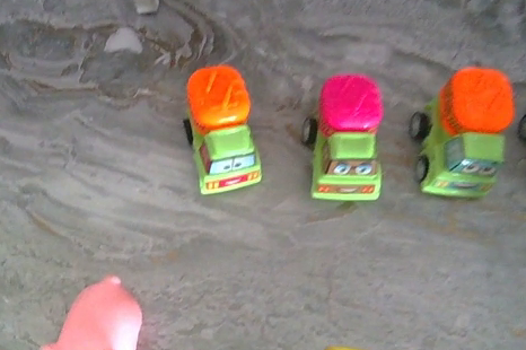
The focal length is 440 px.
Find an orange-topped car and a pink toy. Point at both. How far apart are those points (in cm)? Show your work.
Orange-topped car: pixel (226, 156), depth ~ 18.9 cm
Pink toy: pixel (104, 320), depth ~ 17.2 cm
Difference in the image plane ~ 8.1 cm
Depth difference = 18.9 - 17.2 = 1.7 cm
Distance = sqrt(difference in the image plane**2 + depth difference**2) = sqrt(8.1**2 + 1.7**2) = 8.3 cm
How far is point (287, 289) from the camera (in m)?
0.194
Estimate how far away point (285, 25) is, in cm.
24.4
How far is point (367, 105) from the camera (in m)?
0.184
